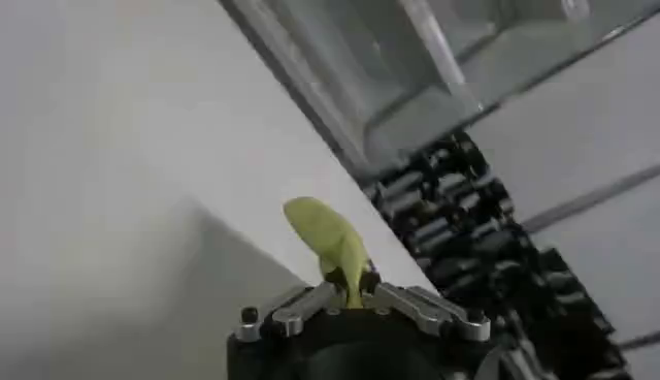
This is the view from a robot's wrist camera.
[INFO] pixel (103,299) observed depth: 0.168 meters
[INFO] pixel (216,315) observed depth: 0.222 meters
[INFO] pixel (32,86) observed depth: 0.190 meters
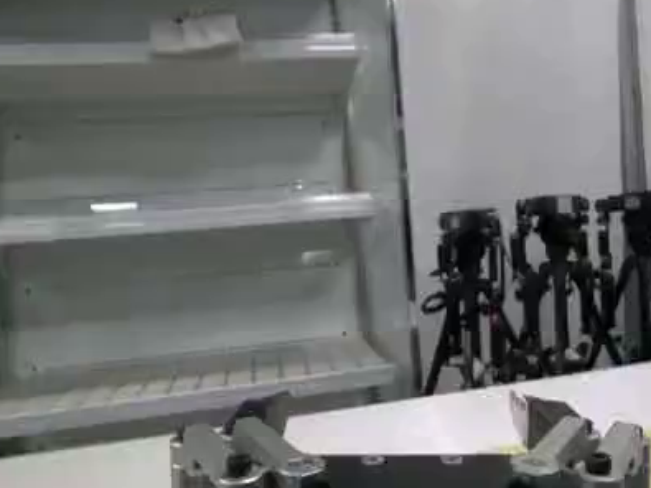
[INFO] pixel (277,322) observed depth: 1.523 meters
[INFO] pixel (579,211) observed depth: 1.455 meters
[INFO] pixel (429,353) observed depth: 1.583 meters
